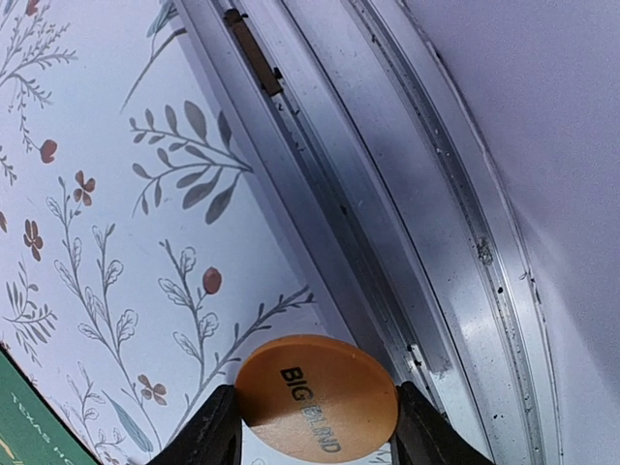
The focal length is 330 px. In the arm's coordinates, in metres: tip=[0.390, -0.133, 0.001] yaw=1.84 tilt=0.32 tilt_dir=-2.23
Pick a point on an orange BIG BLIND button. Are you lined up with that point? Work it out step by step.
Orange BIG BLIND button: pixel (317, 397)
Spot straight below the gripper: (315, 399)
Error right in the picture ≈ 0.002 m
Error up in the picture ≈ 0.009 m
Picture right, in the arm's axes = (cos(yaw), sin(yaw)) = (cos(1.84), sin(1.84)) = (-0.266, 0.964)
Picture up, in the arm's axes = (-sin(yaw), cos(yaw)) = (-0.964, -0.266)
Move = error right × picture right + error up × picture up = 0.002 × (-0.266, 0.964) + 0.009 × (-0.964, -0.266) = (-0.009, 0.000) m
Goal = tip + move = (0.390, -0.133) + (-0.009, 0.000) = (0.381, -0.133) m
Distance to move = √((-0.009)² + 0.000²) = 0.009 m
Lined up (within 0.02 m)? 0.009 < 0.02, so yes
